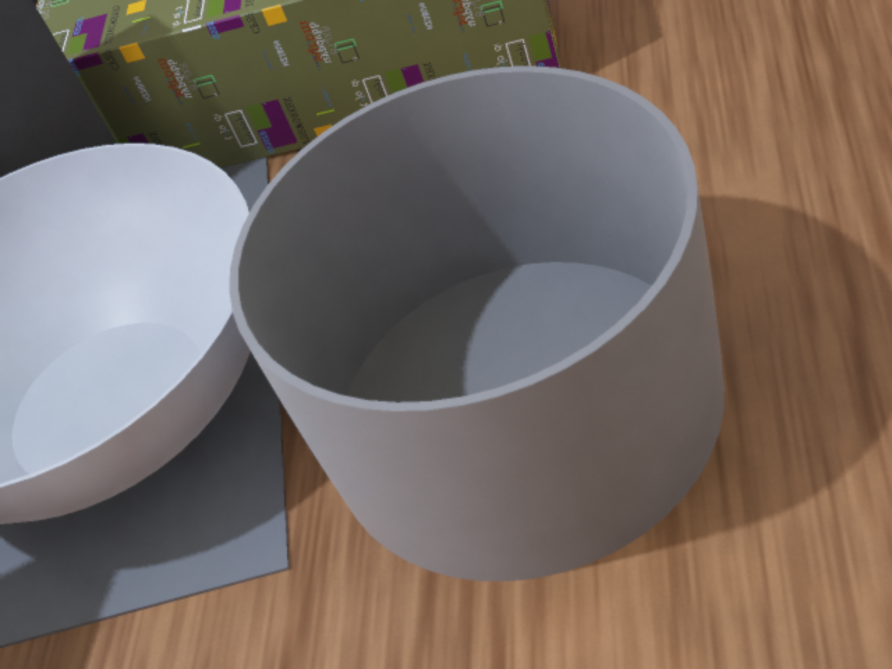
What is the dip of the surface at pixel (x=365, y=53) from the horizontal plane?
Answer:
90 degrees
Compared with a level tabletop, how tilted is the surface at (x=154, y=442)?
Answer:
76 degrees
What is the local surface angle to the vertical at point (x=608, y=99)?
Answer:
0 degrees
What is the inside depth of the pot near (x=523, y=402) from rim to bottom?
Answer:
10 cm
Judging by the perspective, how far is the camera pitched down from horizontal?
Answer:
46 degrees
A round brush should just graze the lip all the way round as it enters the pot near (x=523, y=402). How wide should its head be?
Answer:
15 cm
